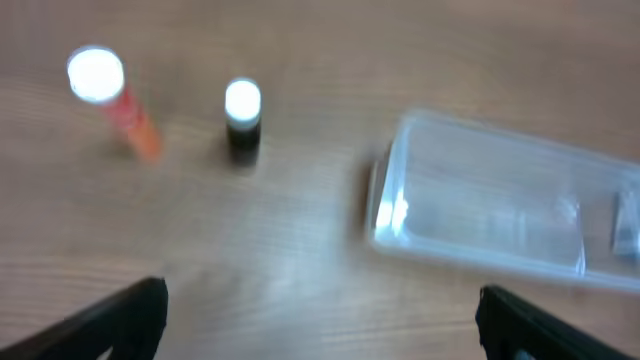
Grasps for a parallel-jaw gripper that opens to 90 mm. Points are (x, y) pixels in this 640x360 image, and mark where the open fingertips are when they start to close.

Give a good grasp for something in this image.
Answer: [[380, 179], [407, 178]]

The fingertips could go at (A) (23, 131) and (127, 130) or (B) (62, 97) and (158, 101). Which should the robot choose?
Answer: B

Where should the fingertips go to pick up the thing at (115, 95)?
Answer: [[78, 114], [145, 79]]

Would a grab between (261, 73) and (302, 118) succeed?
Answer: No

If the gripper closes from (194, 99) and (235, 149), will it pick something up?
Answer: No

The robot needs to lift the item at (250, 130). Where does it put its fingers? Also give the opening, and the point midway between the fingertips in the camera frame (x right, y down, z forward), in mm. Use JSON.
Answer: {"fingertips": [[214, 117], [271, 116]], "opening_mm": 51, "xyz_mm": [-70, -58, 294]}

